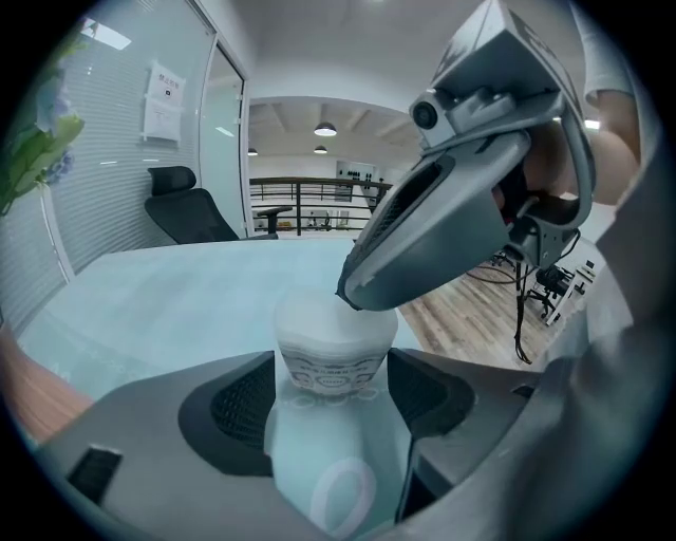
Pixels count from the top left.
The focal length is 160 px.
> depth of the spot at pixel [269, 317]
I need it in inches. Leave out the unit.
7
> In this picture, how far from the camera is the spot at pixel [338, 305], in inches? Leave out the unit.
4
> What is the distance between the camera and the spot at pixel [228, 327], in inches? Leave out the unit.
6
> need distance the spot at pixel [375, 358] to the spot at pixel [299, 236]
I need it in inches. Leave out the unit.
105
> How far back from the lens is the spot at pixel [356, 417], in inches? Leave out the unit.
4
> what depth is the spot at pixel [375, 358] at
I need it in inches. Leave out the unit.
4
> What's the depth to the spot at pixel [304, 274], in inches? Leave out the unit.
11
